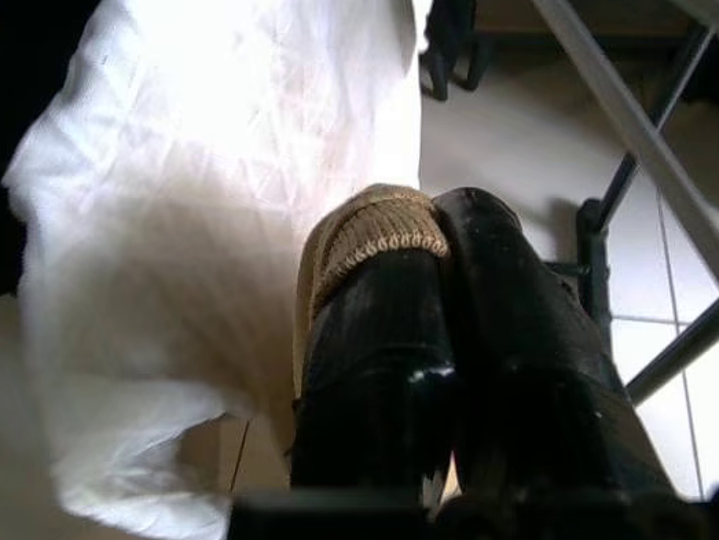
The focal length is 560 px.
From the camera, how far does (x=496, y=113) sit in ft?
3.08

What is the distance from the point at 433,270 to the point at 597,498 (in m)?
0.03

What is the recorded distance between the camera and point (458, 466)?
0.246ft

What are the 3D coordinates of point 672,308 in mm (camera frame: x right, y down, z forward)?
(425, 52, 745)

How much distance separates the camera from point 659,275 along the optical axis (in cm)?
76.7

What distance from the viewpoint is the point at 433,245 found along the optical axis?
0.07 metres

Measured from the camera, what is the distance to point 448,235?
0.07 m

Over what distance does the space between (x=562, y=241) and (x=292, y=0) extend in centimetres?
69.3

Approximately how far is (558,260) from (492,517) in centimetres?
78.9

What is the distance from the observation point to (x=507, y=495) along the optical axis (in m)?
0.07

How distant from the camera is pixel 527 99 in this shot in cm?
95.1

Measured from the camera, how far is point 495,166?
88.0cm

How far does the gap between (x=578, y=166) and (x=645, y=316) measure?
0.866ft

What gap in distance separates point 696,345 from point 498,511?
0.51m

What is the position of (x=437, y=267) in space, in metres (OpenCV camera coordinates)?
(0.010, 0.000, 0.069)

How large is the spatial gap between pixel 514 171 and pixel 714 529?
2.834ft

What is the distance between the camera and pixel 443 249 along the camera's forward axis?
0.07 metres

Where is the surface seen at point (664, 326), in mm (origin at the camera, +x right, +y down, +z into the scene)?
(407, 75, 732)
